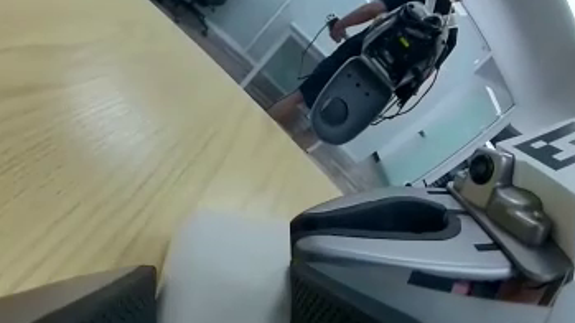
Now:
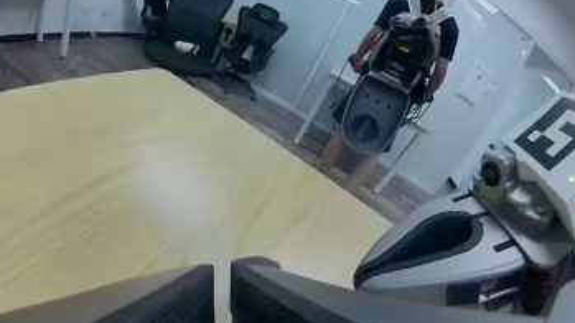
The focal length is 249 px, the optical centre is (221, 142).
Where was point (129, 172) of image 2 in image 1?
[9, 95]
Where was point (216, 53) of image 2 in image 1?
out of view
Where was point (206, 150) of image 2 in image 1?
[145, 75]
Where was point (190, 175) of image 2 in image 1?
[113, 110]
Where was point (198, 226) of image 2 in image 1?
[117, 201]
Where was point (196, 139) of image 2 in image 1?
[132, 56]
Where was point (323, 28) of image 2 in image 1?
out of view
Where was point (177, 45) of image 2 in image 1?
out of view
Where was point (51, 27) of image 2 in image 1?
out of view
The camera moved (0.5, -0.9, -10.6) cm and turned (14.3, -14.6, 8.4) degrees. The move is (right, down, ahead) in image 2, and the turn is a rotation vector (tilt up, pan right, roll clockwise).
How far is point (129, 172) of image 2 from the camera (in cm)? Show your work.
Same point in image 1: (9, 95)
Lens distortion: too large to triangulate
Depth ~ 26.6 cm
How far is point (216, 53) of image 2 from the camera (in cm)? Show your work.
Same point in image 1: out of view, so can't triangulate
Depth ~ 212.1 cm
